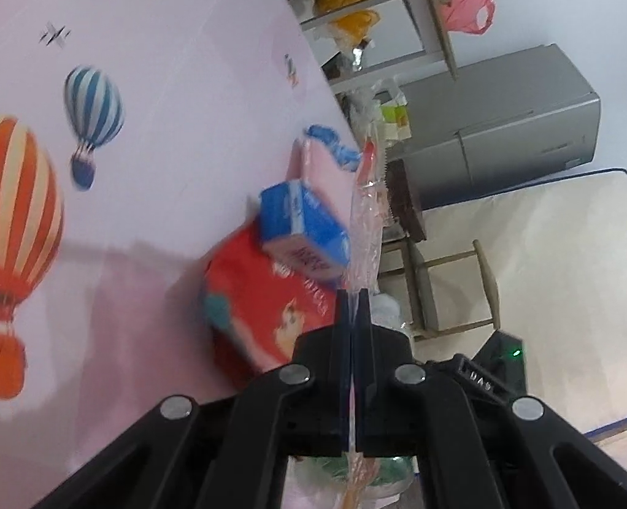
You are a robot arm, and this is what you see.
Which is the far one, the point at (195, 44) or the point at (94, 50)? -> The point at (195, 44)
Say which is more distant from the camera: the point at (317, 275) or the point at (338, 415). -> The point at (317, 275)
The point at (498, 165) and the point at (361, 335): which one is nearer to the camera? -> The point at (361, 335)
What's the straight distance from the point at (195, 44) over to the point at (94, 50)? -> 11.1 centimeters
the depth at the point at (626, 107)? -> 205.1 centimeters
